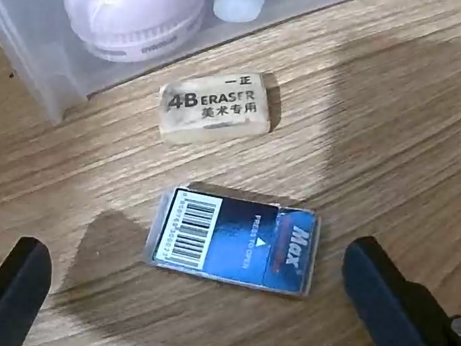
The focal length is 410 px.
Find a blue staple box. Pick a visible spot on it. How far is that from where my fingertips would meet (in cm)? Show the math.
Where the fingertips would meet: at (196, 238), depth: about 13.1 cm
Blue staple box: at (234, 242), depth: about 11.9 cm
Ahead = object depth - fingertip depth = 11.9 - 13.1 = -1.2 cm
Right of the fingertips: about 1.2 cm
Down from the fingertips: about -0.2 cm
Straight-line distance = sqrt(ahead^2 + right^2 + down^2) = sqrt((-1.2)^2 + 1.2^2 + (-0.2)^2) = 1.7 cm
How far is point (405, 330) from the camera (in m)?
0.07
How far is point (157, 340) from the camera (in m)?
0.11
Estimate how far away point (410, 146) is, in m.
0.14
